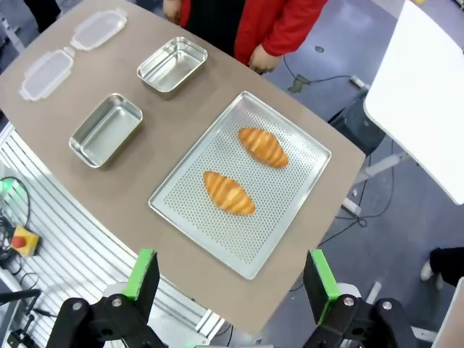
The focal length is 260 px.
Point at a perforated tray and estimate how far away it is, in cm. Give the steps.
Pixel: (242, 242)
Edges: (194, 146), (293, 217)
Size in the image = √((293 - 194)² + (217 - 146)²) = 122 px
Real size ≈ 30.5 cm
Depth = focal length × real size / size in the image = 260 × 30.5 / 122 = 65.0 cm
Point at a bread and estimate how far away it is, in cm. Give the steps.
Pixel: (226, 192)
Edges: (204, 172), (247, 214)
Size in the image = √((247 - 204)² + (214 - 172)²) = 60 px
Real size ≈ 14.1 cm
Depth = focal length × real size / size in the image = 260 × 14.1 / 60 = 61.1 cm
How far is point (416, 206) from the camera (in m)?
1.681
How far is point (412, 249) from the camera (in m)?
1.585
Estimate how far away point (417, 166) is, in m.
1.775
